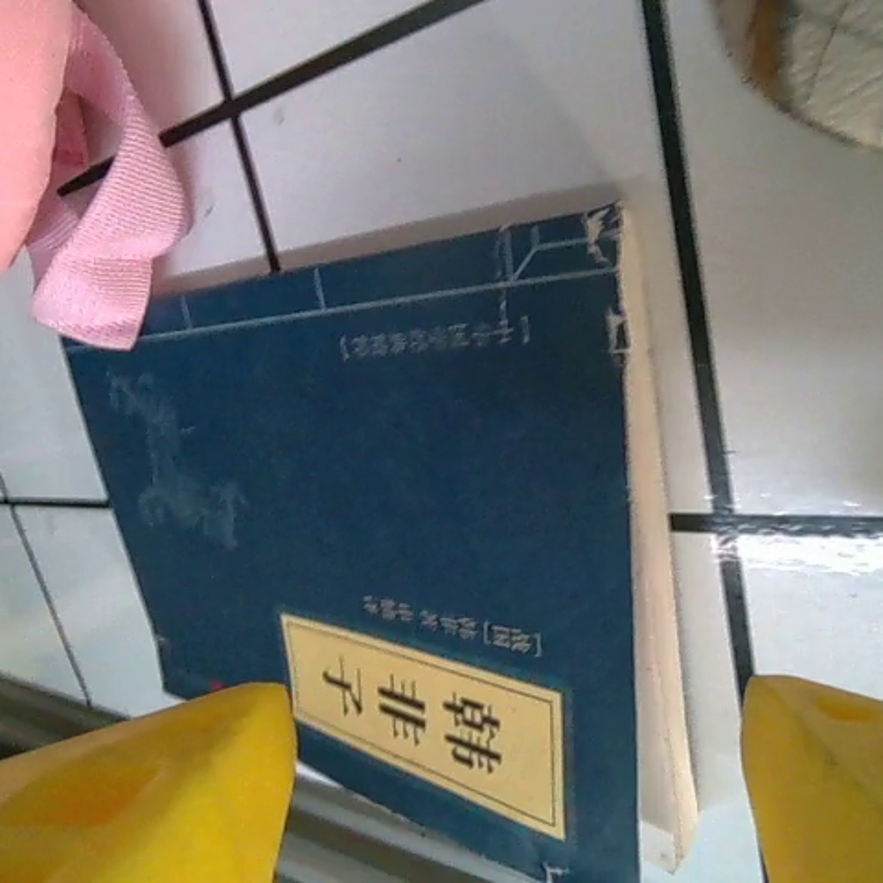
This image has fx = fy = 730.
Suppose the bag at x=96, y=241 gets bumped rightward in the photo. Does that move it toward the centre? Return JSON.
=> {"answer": "yes"}
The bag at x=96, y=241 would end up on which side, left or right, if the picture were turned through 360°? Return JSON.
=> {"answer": "left"}
